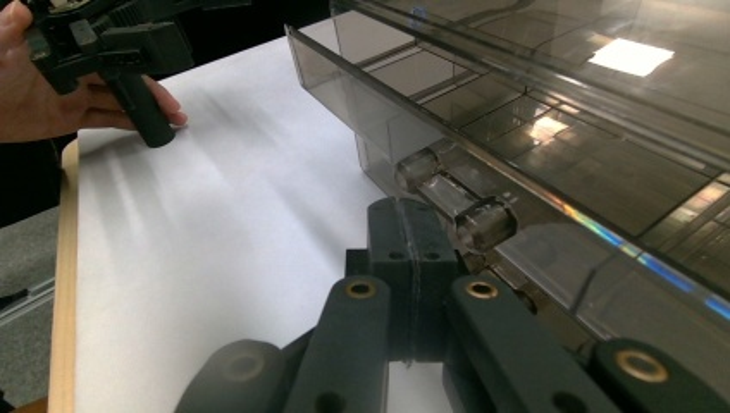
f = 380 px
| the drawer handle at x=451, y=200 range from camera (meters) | 0.094 |
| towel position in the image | Not in this picture |
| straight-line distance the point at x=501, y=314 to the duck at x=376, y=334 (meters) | Duck not found |
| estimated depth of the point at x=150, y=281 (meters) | 0.206 |
